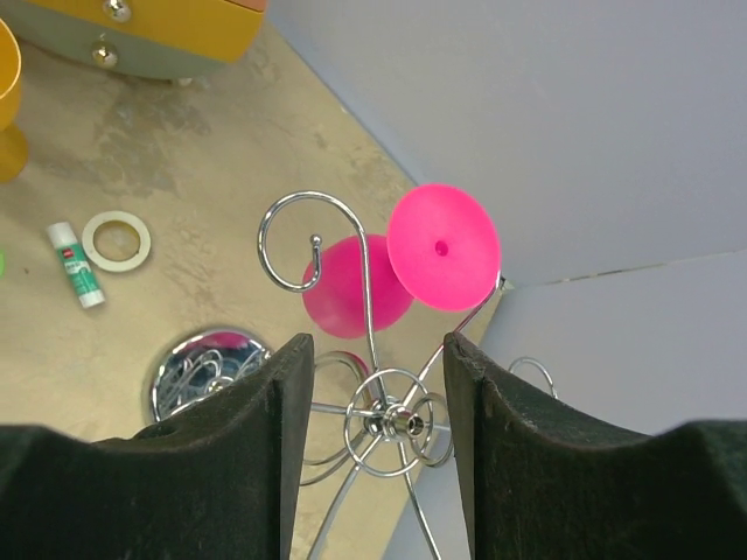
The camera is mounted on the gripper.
glue stick (x, y): column 76, row 266
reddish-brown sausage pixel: Not in view.
pixel of the tape roll: column 117, row 242
